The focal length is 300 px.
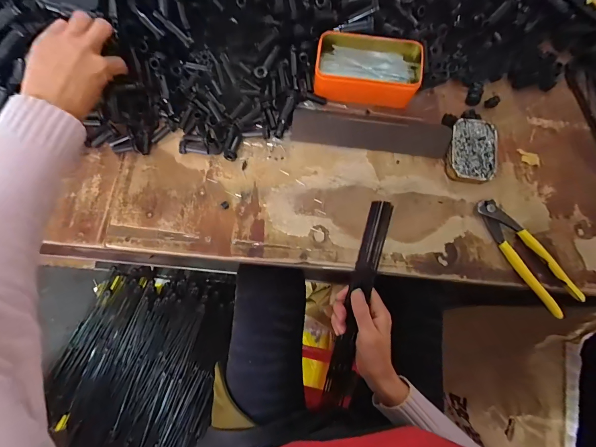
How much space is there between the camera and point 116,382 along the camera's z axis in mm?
944

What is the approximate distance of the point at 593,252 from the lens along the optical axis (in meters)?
0.400

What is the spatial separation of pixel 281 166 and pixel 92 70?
245 millimetres

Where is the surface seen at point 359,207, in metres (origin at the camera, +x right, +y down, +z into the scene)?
(0.083, -0.022, 0.414)

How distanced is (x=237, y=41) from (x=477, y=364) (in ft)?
2.458

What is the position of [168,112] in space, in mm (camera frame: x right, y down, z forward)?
(-177, -152, 417)

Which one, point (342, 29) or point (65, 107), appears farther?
point (342, 29)

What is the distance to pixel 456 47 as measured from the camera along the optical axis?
44.3cm

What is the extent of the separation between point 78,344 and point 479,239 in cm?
120.0

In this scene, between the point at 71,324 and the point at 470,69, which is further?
the point at 71,324

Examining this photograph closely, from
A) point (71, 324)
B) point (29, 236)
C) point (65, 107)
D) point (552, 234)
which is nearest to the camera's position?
point (29, 236)

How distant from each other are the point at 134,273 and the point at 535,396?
1.118m

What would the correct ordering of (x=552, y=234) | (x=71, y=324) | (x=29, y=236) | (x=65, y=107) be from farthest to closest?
(x=71, y=324) → (x=552, y=234) → (x=65, y=107) → (x=29, y=236)

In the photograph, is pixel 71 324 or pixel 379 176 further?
pixel 71 324

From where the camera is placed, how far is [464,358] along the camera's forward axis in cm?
65.2

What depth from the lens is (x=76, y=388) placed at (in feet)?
3.183

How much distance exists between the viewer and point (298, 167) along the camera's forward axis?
0.427 m

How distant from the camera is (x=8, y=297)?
241 mm

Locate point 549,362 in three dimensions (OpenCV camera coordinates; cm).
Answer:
(42.6, 23.6, 51.6)

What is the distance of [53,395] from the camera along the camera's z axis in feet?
3.160

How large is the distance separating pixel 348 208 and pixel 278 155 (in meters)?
0.122

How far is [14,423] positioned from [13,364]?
58 mm

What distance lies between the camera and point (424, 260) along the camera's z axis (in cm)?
40.1
